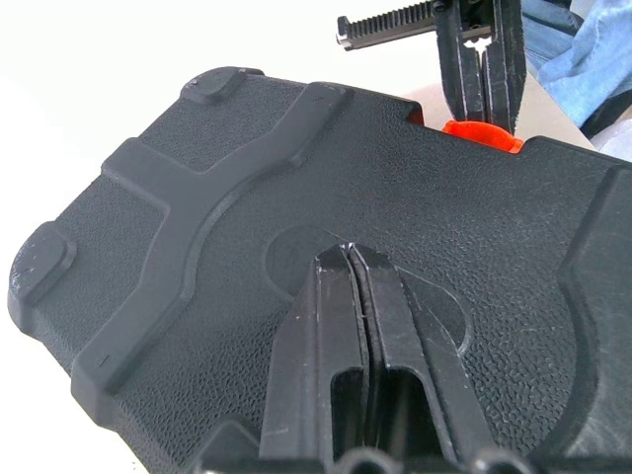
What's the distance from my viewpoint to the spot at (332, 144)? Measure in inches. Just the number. 5.1
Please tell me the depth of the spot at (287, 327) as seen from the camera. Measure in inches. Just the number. 2.7
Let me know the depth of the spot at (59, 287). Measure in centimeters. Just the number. 13.5
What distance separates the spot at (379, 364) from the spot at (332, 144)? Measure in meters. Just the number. 0.085
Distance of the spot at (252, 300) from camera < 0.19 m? Yes
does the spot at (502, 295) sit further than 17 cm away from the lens No
